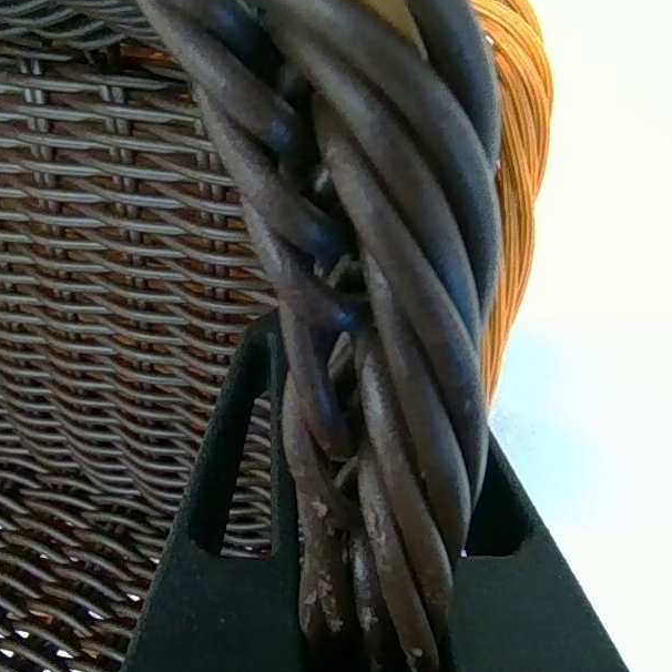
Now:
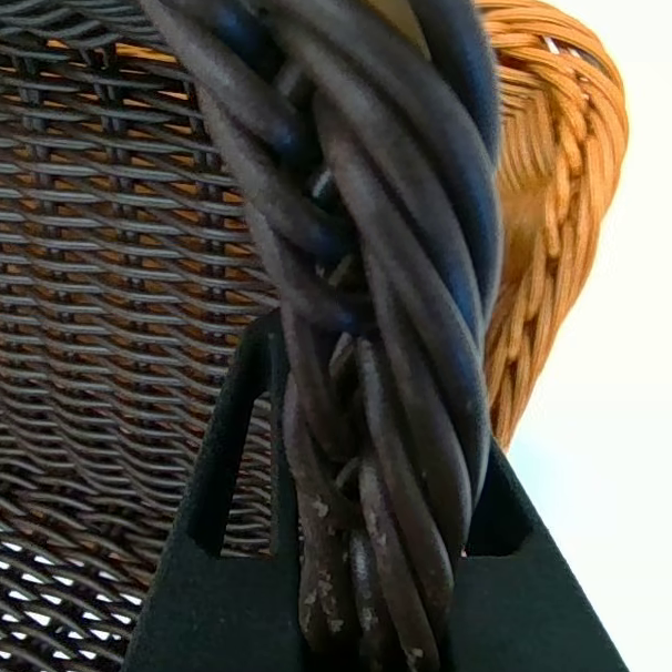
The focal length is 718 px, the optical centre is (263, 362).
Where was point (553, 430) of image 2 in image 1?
[610, 414]
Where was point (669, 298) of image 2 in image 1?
out of view
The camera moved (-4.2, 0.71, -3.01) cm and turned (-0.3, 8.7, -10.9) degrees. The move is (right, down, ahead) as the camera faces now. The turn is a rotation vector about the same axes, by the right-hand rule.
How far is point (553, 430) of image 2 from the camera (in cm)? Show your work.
Same point in image 1: (610, 414)
Lens distortion: small
Without the rotation = (610, 414) rotated by (0.3, -8.7, 10.9) degrees = (470, 458)
Disparity in x = 470 - 553 = -83 px
Pixels from centre = 470 - 263 = 207 px
Depth = (focal length · move right - pixels from centre · move ahead) / disparity = (718 · (-4.2) - 207 · (-3.01)) / (-83) = (-3015.6 - (-623.07)) / (-83) = -2392.53 / (-83) = 28.8 cm
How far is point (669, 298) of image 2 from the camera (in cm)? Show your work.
Same point in image 1: out of view, so can't triangulate
Depth by eye ≈ 26.8 cm
